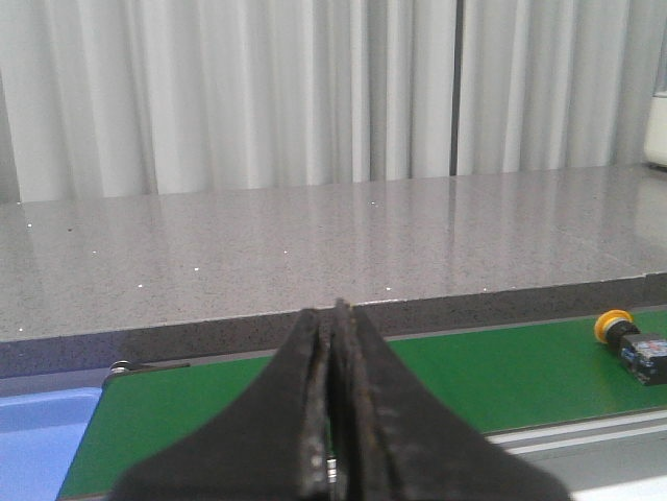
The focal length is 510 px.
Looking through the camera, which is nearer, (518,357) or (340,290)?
(518,357)

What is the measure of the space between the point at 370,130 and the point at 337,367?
3.695ft

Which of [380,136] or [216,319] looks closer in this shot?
[216,319]

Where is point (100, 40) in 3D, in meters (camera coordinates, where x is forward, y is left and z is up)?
(1.032, 0.468, 0.374)

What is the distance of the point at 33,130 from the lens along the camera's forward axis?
3.453ft

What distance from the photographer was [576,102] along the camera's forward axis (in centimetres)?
126.2

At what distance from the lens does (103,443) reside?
0.40 metres

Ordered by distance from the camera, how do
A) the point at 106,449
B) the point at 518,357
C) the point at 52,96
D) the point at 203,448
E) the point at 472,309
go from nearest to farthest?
the point at 203,448
the point at 106,449
the point at 518,357
the point at 472,309
the point at 52,96

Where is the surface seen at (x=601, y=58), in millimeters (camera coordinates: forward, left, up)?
(1229, -638, 401)

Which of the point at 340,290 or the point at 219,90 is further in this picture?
the point at 219,90

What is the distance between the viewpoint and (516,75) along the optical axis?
1.19 m

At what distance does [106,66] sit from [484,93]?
2.734ft

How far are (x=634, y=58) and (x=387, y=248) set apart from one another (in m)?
0.93

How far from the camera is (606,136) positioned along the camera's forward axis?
4.145ft

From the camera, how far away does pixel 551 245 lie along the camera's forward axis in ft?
2.38

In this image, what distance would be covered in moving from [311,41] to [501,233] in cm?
58.5

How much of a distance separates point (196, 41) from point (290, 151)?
303 millimetres

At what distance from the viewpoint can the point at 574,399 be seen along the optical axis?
433mm

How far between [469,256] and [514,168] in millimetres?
643

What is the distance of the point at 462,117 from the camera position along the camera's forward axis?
3.972 ft

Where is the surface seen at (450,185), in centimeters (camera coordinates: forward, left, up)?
(114.7, -26.1, 9.4)

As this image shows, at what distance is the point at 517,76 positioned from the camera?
3.900 feet

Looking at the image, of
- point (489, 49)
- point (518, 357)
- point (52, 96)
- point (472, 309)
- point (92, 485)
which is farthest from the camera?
point (489, 49)
